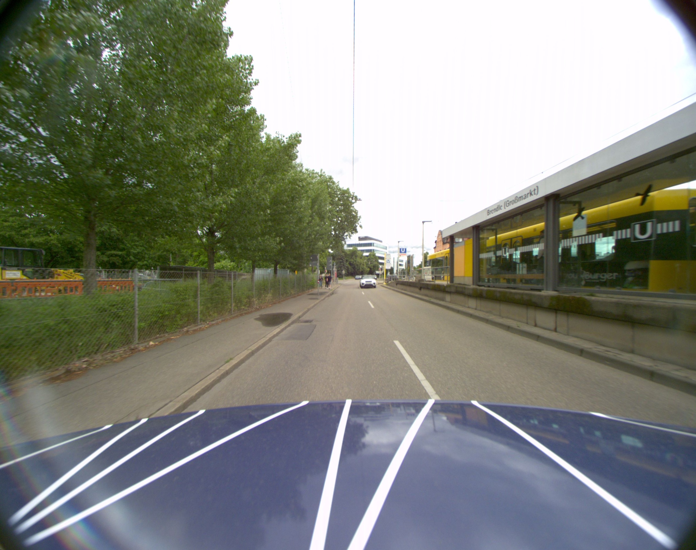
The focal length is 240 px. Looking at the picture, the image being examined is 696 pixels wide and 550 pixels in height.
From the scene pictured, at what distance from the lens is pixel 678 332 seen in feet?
11.1

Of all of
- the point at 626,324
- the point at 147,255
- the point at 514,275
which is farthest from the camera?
the point at 147,255

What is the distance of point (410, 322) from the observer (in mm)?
8730

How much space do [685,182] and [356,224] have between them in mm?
44041

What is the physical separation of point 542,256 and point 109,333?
10.4 meters

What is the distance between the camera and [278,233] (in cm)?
1351

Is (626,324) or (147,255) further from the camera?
(147,255)

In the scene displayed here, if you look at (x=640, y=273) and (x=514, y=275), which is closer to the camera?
(x=640, y=273)

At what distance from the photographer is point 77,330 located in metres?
4.11

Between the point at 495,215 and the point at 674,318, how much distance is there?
496 cm

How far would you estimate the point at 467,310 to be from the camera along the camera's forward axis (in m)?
9.77

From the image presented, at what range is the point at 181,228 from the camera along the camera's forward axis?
22.4 ft

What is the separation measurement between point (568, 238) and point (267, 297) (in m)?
12.5

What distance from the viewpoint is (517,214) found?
6.99 metres

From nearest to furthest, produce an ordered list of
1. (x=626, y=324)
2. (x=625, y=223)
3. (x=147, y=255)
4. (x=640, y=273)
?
(x=626, y=324), (x=640, y=273), (x=625, y=223), (x=147, y=255)

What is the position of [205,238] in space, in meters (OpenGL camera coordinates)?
(-6.41, 1.76, -10.91)

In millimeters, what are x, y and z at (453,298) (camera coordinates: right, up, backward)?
(4740, -943, -11094)

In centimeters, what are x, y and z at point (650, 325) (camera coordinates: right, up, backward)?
(452, -71, -366)

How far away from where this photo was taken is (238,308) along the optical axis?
9546 millimetres

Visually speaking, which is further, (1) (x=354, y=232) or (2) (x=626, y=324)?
(1) (x=354, y=232)

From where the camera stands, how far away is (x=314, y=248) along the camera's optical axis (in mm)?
19614

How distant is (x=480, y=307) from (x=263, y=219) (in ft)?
31.0

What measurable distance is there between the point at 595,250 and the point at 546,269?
1155 mm
